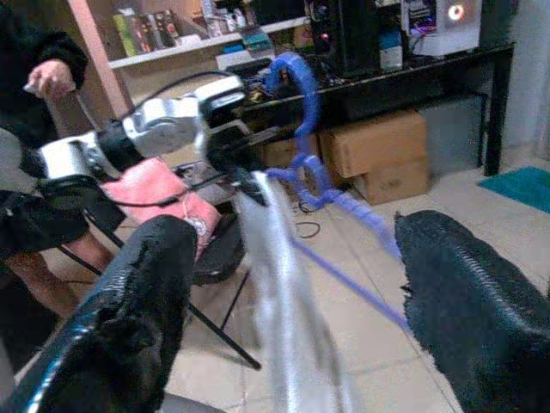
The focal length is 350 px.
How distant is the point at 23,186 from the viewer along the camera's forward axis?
398mm

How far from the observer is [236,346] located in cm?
106.3

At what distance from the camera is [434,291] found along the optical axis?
0.079 m

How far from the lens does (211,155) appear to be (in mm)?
417

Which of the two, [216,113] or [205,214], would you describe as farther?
[205,214]

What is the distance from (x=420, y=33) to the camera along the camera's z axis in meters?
1.530

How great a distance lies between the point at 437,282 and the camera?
77mm

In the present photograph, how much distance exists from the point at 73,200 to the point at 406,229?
0.446 m

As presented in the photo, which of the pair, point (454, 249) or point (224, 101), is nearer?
point (454, 249)

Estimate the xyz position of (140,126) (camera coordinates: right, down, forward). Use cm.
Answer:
(-16.7, -9.6, 43.4)

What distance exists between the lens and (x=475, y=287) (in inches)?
2.60

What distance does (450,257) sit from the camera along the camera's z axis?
74 millimetres

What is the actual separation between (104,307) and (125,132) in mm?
426

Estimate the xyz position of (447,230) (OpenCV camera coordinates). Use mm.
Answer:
(41, 6, 81)

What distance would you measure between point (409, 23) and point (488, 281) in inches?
70.77

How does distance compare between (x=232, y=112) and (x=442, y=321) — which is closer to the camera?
(x=442, y=321)
